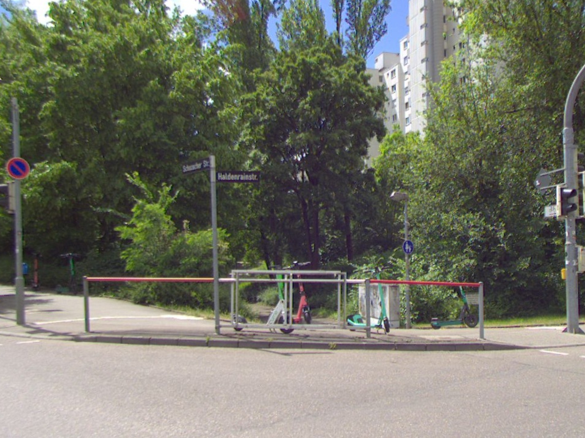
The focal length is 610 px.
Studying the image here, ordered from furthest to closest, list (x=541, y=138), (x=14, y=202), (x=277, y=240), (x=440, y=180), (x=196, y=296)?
(x=277, y=240)
(x=14, y=202)
(x=440, y=180)
(x=541, y=138)
(x=196, y=296)

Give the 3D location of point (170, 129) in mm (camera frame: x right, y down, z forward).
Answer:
(-4390, -3107, 22680)

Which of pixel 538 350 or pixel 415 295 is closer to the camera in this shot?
pixel 538 350

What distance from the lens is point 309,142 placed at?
1327 inches

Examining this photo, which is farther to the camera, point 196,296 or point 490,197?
point 490,197

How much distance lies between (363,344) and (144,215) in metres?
10.7

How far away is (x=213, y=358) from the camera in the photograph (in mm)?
8561

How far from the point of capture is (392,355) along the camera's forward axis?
8.82m

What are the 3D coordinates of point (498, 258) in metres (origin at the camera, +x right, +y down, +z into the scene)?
(6.57, 1.21, 18.82)

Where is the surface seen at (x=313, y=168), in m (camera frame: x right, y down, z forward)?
(1.14, -2.54, 32.23)

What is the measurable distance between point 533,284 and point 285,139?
15.3m

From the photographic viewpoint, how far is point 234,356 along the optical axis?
876cm

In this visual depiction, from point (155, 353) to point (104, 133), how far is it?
15.7m

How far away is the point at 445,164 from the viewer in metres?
21.2

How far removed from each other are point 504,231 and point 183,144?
1270cm

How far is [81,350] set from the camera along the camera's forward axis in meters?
9.35

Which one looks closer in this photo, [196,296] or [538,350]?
[538,350]

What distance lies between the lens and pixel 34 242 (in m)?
24.3

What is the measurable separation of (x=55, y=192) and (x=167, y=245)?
6.31 meters

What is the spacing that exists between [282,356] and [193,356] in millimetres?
1284

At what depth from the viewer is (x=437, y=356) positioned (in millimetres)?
8808

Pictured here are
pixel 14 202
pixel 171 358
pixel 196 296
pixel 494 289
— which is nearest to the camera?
pixel 171 358

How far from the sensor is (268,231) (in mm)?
42268
